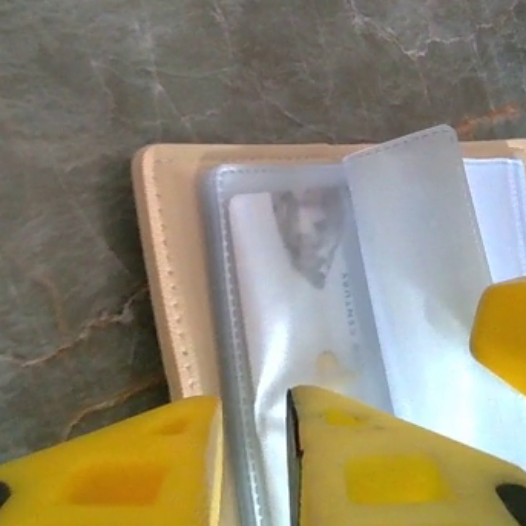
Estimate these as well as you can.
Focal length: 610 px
Q1. If the whitish card seen at (293,289) got shoved away from the pale translucent leaf seen at (416,258), would it move to the right from the camera's view?
A1. no

Q2. To wedge a folded napkin into the gap between the pale translucent leaf seen at (416,258) and the whitish card seen at (293,289), which side of the pale translucent leaf seen at (416,258) should it go against, from the camera's view: right or left?
A2. left

